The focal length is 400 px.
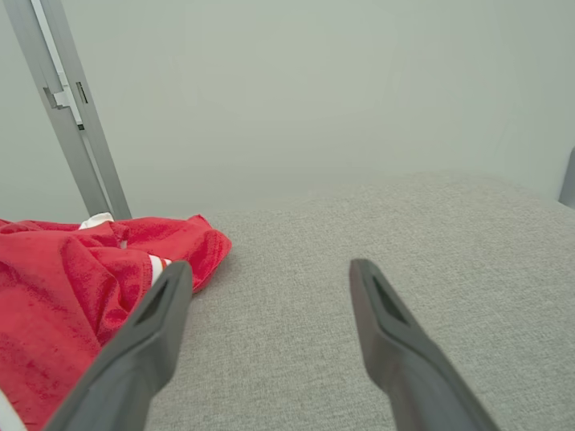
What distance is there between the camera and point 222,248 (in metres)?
0.319

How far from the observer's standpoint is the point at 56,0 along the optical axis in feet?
1.929

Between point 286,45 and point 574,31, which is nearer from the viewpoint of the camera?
point 286,45

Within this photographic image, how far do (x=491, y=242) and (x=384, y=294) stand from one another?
29.5cm

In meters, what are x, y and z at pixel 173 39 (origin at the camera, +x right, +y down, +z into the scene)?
(-0.185, -0.284, 0.642)

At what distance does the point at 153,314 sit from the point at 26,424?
0.164 meters

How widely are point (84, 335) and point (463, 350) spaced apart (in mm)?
223

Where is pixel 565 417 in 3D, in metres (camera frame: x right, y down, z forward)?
(0.142, 0.104, 0.203)

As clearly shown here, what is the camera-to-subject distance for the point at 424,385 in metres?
0.071

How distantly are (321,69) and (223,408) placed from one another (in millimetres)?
620

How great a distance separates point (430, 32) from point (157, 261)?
676mm

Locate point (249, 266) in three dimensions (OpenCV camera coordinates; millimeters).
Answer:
(-33, 45, 336)

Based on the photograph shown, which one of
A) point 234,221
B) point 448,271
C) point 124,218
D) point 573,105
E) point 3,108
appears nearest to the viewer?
point 448,271

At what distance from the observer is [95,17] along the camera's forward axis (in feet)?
1.992

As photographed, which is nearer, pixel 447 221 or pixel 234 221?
pixel 447 221

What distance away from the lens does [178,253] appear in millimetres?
305

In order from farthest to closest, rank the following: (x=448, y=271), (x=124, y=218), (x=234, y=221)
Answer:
(x=124, y=218) > (x=234, y=221) > (x=448, y=271)

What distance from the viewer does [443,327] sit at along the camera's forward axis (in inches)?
10.29

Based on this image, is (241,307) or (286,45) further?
(286,45)

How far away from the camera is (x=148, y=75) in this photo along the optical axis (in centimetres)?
65.6

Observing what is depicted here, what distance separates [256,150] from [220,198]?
0.117 meters

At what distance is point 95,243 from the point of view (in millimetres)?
255

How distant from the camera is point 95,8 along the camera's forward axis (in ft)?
1.977
